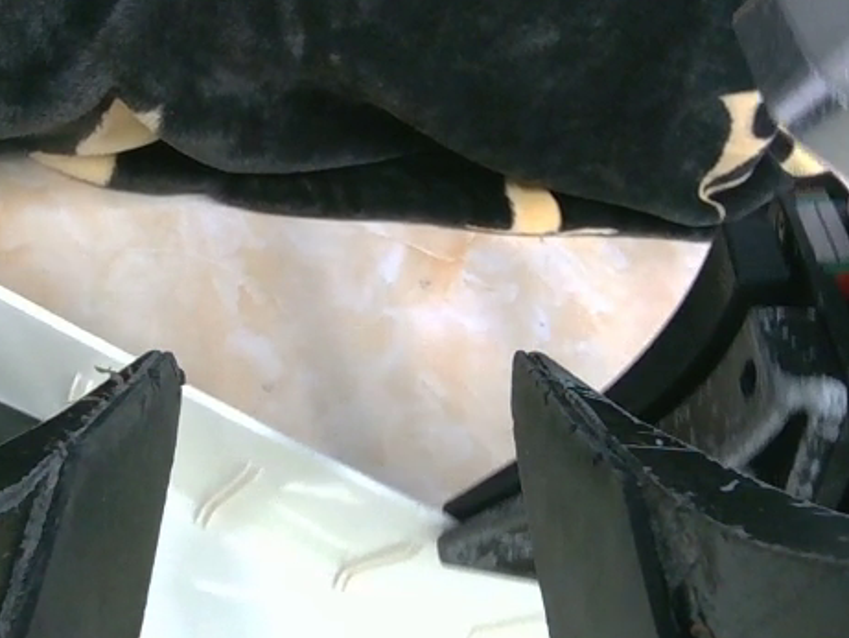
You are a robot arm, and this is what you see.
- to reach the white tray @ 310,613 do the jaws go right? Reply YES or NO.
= NO
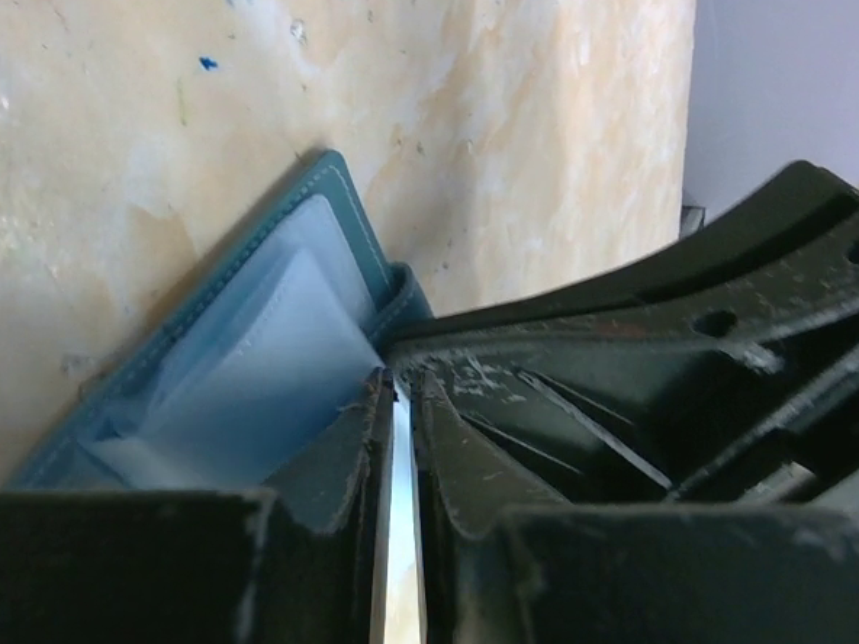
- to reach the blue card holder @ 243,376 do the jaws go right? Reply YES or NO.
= NO
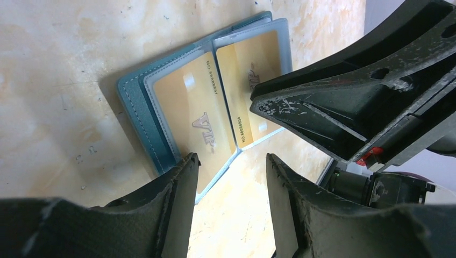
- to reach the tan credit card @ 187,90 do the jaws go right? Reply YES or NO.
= NO
